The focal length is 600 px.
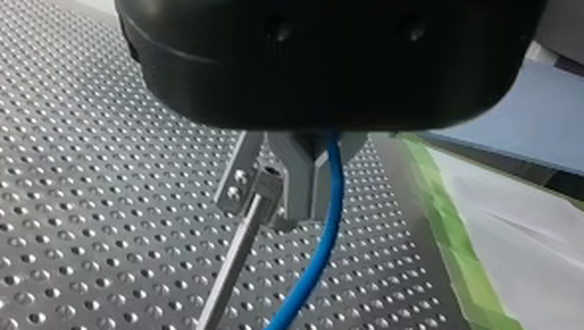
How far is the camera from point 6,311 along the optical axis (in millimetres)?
271

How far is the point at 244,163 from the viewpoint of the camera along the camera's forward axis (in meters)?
0.212

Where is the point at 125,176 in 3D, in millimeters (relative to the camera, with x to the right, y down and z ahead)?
(-119, 9, 427)

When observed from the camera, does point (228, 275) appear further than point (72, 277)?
No

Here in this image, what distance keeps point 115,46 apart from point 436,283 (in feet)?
1.491

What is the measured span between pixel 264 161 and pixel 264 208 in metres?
0.339

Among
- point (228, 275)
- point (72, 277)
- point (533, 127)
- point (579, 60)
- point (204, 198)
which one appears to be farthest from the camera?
point (579, 60)

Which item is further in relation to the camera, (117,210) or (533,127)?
(533,127)

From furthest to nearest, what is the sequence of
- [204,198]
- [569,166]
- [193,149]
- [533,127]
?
[533,127]
[569,166]
[193,149]
[204,198]

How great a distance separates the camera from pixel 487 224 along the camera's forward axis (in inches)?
25.86

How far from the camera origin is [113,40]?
2.347ft

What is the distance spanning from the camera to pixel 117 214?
0.381m

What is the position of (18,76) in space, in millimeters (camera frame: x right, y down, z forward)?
(-236, -77, 513)

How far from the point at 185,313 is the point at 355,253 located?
0.176 meters

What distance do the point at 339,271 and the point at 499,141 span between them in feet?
1.968

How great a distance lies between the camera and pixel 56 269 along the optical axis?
309mm

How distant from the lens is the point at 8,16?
64.2 cm

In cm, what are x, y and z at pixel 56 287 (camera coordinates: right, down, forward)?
(-11.8, 6.2, 29.7)

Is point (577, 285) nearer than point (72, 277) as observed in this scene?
No

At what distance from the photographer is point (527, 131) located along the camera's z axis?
3.304 feet

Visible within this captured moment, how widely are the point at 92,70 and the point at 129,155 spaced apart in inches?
6.93

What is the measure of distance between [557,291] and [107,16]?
62.9 centimetres

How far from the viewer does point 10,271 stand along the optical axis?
295 mm
